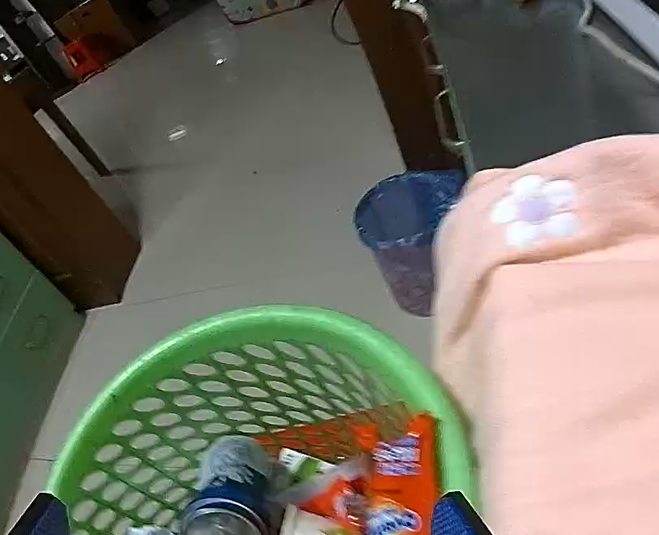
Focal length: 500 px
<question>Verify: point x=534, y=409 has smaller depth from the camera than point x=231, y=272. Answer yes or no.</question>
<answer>Yes</answer>
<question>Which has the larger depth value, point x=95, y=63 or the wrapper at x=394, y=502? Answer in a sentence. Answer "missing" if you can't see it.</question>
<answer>The more distant is point x=95, y=63.</answer>
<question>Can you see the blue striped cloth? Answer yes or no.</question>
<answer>No</answer>
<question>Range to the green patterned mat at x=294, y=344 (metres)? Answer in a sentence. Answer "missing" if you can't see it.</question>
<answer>missing</answer>
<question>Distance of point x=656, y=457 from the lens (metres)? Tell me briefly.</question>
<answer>Roughly 0.15 m from the viewpoint.</answer>
